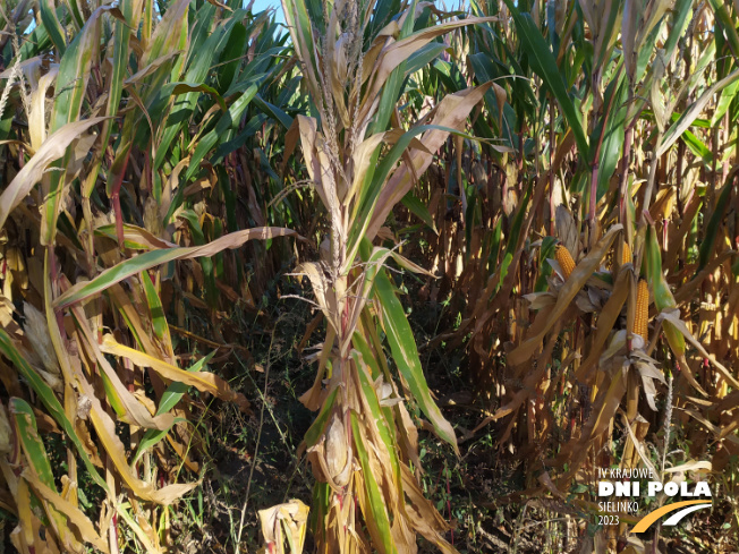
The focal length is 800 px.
What's the camera's distance to the green leaf located at (409,355)?
~1.96 meters
What's the distance from my viewpoint to the corn cob located at (642,310)?
~2.00 meters
Say the depth of the point at (629,361).
~1.98 meters
camera to the point at (608,476) longer than camera to the point at (328,428)?
yes
Estimate the camera's range to the point at (623,250).
~1.98 meters
Please determine how far apart the green leaf located at (409,355) and the point at (629,361) are.
~0.55 meters
